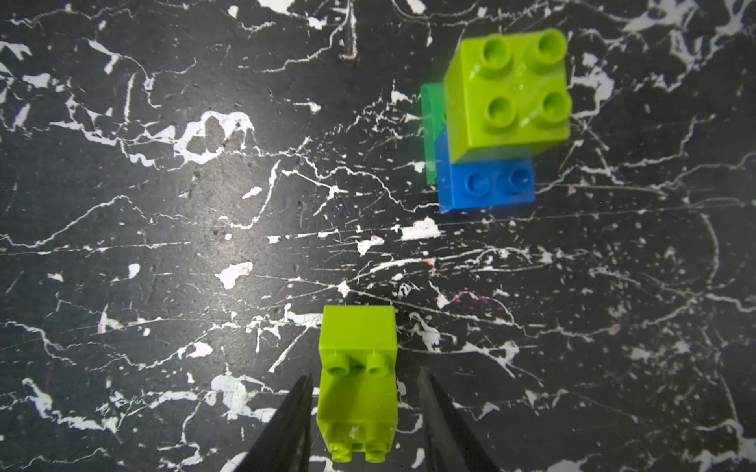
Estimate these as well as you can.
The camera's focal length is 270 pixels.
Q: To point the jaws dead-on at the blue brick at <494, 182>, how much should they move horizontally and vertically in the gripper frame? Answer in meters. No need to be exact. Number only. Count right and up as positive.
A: 0.05, 0.06
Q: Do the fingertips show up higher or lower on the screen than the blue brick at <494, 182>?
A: lower
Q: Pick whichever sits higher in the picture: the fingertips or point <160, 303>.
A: point <160, 303>
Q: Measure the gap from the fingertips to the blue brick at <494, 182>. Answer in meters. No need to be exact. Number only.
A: 0.09
